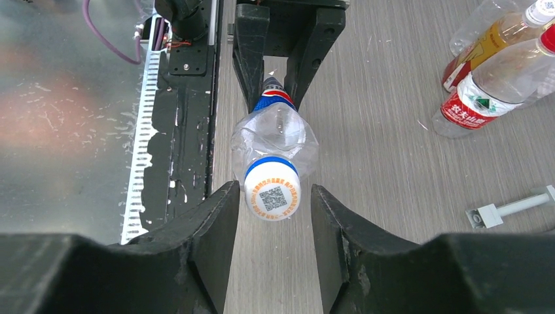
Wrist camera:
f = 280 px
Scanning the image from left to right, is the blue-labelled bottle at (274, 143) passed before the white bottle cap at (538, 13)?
Yes
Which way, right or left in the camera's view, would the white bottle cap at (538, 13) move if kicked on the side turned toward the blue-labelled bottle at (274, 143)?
Right
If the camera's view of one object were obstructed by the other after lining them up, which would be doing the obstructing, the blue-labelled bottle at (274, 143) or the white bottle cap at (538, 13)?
The blue-labelled bottle
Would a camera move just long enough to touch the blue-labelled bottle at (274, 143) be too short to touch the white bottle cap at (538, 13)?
Yes
